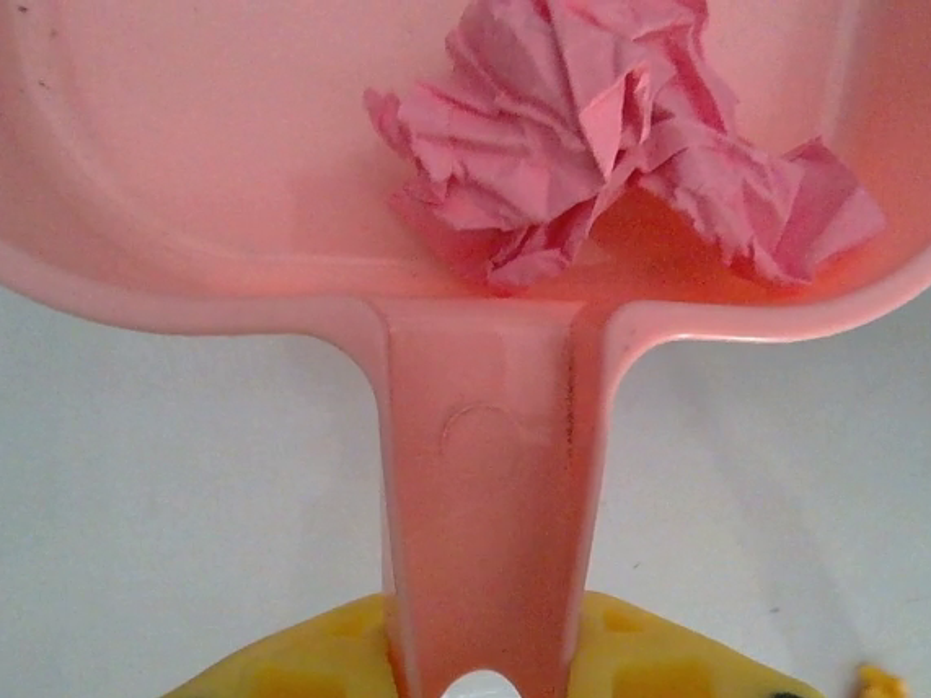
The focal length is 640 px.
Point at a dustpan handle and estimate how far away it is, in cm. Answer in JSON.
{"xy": [493, 395], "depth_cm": 7.1}
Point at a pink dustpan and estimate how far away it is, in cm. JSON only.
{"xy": [173, 167], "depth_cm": 9.7}
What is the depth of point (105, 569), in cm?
21.3
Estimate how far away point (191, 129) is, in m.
0.097
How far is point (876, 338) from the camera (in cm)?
26.4
